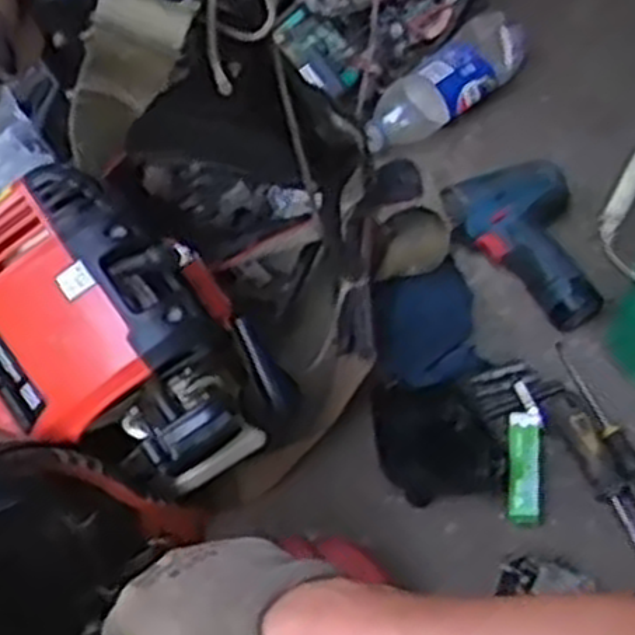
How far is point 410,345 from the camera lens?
3.227 feet

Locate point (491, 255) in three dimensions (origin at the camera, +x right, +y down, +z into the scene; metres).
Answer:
(0.168, -0.058, 1.043)

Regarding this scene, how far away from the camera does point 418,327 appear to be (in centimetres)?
98.8

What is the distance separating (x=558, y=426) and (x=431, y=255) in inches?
7.72

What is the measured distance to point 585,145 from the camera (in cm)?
112.9

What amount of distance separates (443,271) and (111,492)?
1.427 feet

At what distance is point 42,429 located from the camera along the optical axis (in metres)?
0.688

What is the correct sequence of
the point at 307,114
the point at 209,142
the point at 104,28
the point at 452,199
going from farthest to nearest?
the point at 452,199 > the point at 209,142 > the point at 307,114 > the point at 104,28

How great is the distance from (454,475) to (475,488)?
0.069 feet

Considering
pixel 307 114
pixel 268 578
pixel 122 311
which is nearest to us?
pixel 268 578

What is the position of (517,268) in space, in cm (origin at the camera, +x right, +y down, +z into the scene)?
(19.4, -4.6, 104.2)

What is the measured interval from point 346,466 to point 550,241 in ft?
1.012

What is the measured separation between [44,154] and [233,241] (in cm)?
19.2

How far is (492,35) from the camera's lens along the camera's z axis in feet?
3.928

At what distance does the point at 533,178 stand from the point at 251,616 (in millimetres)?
731

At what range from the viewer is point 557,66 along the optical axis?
1.198 m

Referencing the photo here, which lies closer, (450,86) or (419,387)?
(419,387)

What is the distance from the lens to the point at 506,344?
1015mm

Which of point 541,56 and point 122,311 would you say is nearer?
point 122,311

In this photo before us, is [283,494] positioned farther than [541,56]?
No

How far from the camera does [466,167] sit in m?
1.155

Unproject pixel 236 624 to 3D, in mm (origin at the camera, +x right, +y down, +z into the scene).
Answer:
(-34, 128, 432)

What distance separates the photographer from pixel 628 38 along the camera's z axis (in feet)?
4.221
